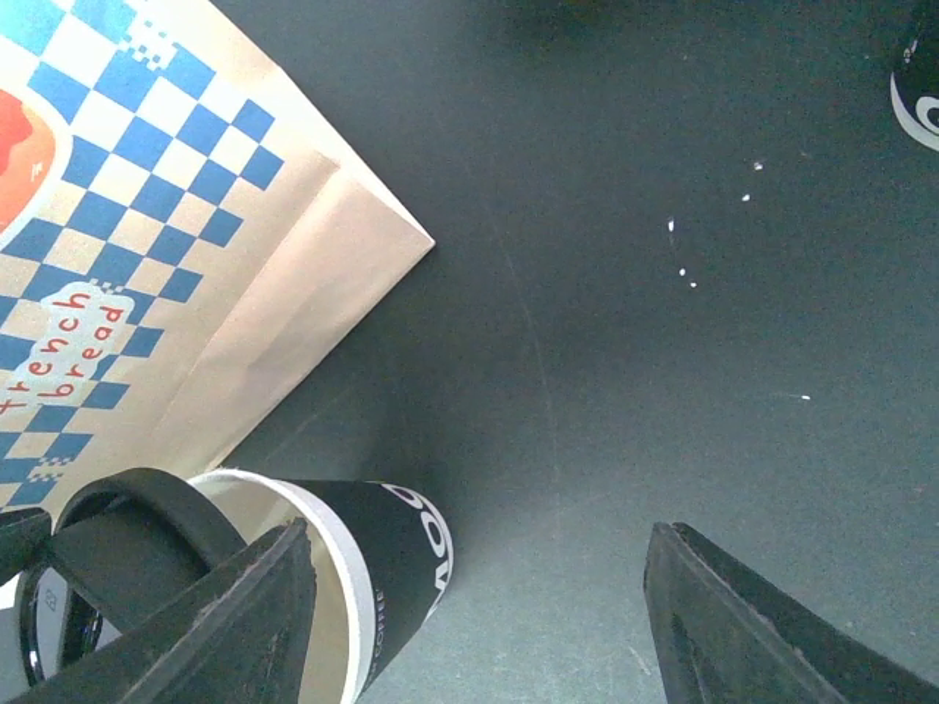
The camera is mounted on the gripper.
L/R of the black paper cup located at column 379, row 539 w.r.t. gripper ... left
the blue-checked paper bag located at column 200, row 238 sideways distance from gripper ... 88 mm left
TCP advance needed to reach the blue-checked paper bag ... 106 mm
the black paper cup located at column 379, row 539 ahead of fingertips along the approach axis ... 66 mm
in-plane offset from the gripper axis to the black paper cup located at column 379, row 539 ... 31 mm left; 60 mm down
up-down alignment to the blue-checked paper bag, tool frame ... 26 mm up
